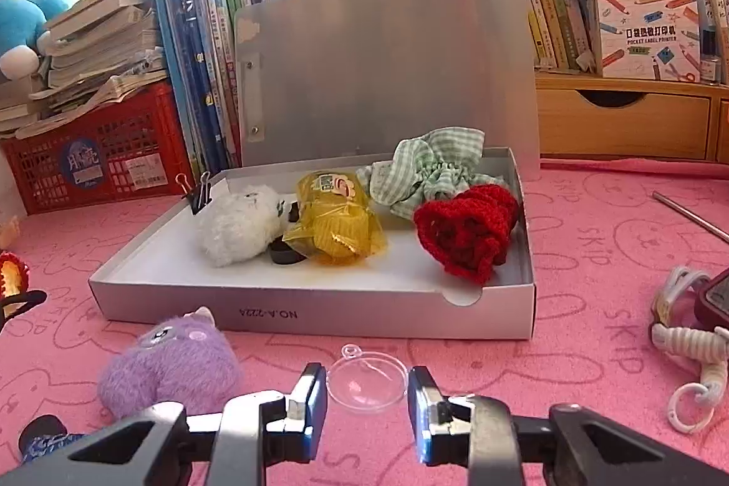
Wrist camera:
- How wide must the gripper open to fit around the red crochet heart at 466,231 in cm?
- 6.0 cm.
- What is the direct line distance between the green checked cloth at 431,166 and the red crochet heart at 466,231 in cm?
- 11.0 cm.
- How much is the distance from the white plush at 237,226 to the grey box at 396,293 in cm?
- 15.8 cm.
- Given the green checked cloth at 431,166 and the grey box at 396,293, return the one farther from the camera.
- The green checked cloth.
